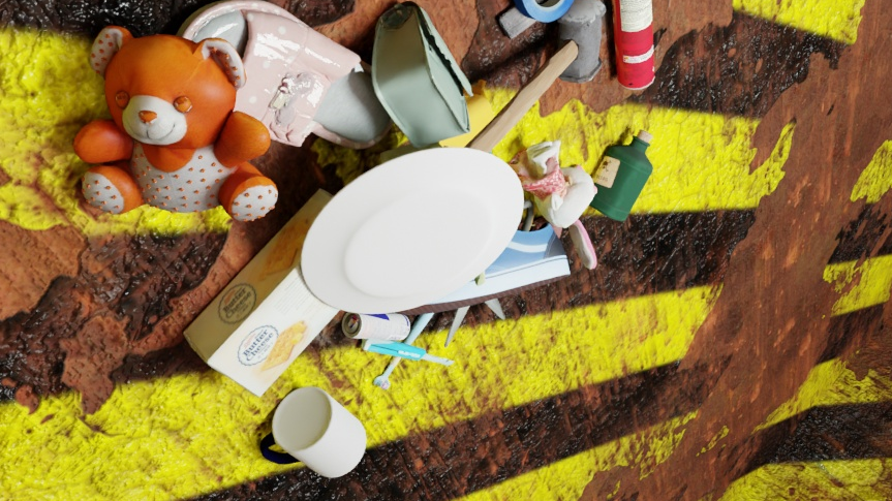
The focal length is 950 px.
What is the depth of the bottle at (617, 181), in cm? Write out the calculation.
Opposite edges: (646, 130), (601, 213)
Physical span parallel to the image plane ≈ 13.5 cm
Span in the image = √((646 − 601)² + (213 − 130)²) = 94 px
Distance from the camera = focal length × physical span ÷ span in the image = 950 × 13.5 ÷ 94 = 136.4 cm
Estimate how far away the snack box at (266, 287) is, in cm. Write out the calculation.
Opposite edges: (331, 195), (189, 345)
Physical span parallel to the image plane ≈ 21.8 cm
Span in the image = √((331 − 189)² + (345 − 195)²) = 207 px
Distance from the camera = focal length × physical span ÷ span in the image = 950 × 21.8 ÷ 207 = 100.0 cm
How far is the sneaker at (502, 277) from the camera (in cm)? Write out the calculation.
Opposite edges: (403, 312), (567, 256)
Physical span parallel to the image plane ≈ 21.5 cm
Span in the image = √((567 − 403)² + (312 − 256)²) = 173 px
Distance from the camera = focal length × physical span ÷ span in the image = 950 × 21.5 ÷ 173 = 118.1 cm
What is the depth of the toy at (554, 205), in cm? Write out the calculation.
Opposite edges: (510, 162), (597, 261)
Physical span parallel to the image plane ≈ 17.3 cm
Span in the image = √((597 − 510)² + (261 − 162)²) = 132 px
Distance from the camera = focal length × physical span ÷ span in the image = 950 × 17.3 ÷ 132 = 124.5 cm
